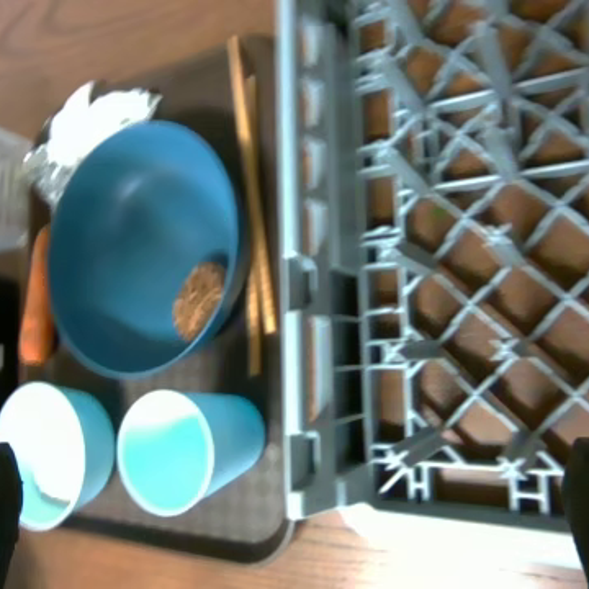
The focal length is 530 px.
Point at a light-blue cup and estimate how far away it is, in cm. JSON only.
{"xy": [180, 473], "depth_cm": 37.4}
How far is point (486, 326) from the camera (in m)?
0.327
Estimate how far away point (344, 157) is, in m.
0.348
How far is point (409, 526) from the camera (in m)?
0.317
